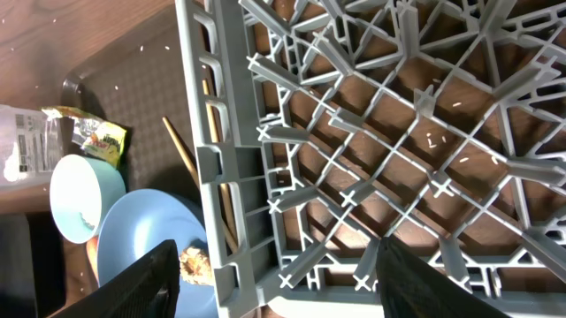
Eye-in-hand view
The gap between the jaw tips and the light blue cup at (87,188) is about 435 millimeters.
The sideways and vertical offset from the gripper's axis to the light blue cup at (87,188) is 288 millimeters to the left and 146 millimeters down.
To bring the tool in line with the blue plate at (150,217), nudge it left.
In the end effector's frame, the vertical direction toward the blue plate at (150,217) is down.
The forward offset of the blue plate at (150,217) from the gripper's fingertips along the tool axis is 226 millimeters.
